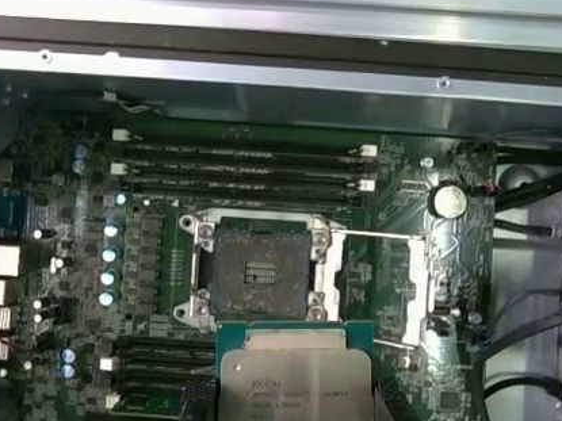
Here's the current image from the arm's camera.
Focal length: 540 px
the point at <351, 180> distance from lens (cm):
33
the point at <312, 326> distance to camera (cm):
17
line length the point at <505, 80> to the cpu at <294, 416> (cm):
13
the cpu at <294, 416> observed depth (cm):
15
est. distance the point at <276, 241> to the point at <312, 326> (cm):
17
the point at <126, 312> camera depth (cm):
33
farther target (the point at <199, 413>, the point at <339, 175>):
point at <339, 175>
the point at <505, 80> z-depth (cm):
19
